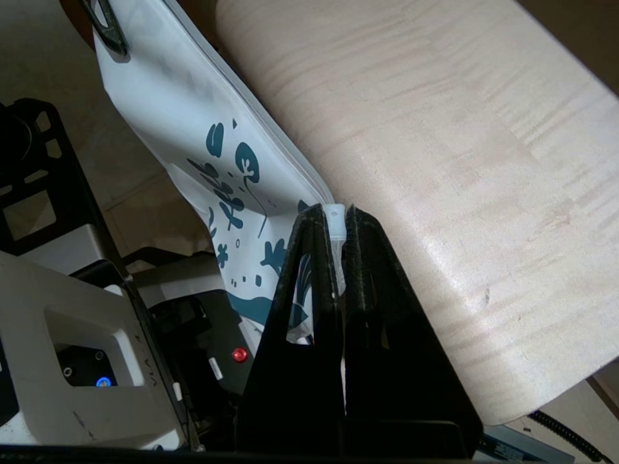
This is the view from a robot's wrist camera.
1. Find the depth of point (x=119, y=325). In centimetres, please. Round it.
42
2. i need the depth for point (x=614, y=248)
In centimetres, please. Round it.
27
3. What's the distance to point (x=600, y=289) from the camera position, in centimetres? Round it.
26
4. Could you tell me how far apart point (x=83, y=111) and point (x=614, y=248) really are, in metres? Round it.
1.45
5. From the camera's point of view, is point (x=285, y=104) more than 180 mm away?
Yes
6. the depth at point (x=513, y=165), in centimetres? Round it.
29
